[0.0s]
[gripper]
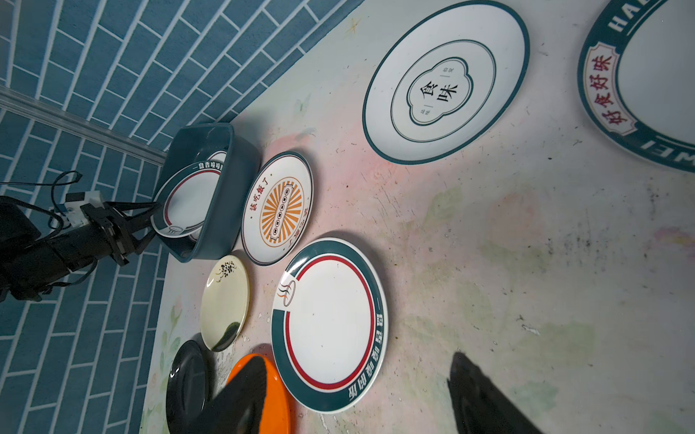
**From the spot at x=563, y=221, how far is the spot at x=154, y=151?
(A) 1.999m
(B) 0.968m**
(B)

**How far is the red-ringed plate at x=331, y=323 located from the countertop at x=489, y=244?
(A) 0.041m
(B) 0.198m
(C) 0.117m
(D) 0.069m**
(B)

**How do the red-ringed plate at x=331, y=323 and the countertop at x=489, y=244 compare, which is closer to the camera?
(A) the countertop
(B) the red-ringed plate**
(A)

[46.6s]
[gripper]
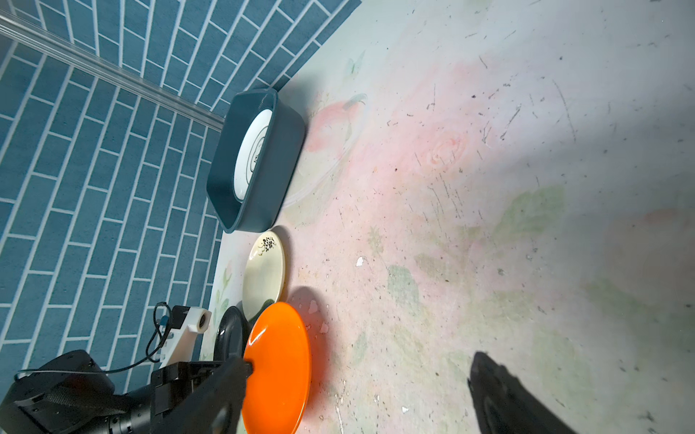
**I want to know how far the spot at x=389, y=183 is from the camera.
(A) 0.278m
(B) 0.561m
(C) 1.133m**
(A)

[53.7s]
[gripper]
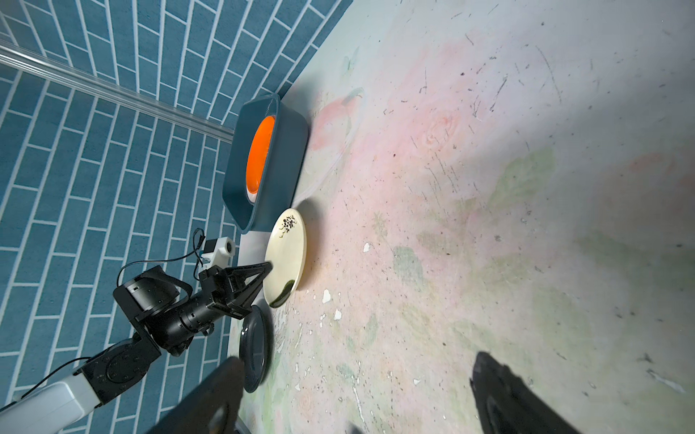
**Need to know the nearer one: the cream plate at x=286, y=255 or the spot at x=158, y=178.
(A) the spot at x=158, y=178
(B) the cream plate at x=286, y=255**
(B)

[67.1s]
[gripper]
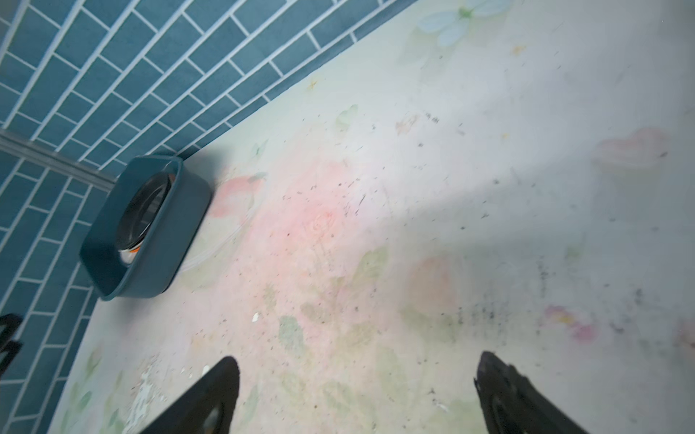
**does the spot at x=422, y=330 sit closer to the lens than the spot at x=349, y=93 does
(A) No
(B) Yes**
(B)

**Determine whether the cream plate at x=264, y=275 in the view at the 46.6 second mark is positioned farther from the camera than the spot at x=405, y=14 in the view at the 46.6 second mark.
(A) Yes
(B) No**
(A)

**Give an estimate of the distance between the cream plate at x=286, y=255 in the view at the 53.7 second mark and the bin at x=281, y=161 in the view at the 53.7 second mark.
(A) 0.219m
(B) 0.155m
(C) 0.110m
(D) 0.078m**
(B)

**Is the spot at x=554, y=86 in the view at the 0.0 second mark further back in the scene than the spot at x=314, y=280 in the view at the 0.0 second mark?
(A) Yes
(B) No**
(B)

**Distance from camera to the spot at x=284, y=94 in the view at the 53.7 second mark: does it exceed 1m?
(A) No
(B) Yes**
(A)

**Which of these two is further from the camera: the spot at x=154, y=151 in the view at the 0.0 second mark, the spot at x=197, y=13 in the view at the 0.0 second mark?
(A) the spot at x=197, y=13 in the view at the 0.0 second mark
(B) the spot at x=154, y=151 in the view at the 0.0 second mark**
(B)

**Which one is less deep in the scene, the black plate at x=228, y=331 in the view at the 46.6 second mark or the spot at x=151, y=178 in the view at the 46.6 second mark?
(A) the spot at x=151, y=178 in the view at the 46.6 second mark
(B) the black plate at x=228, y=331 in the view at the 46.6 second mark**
(B)

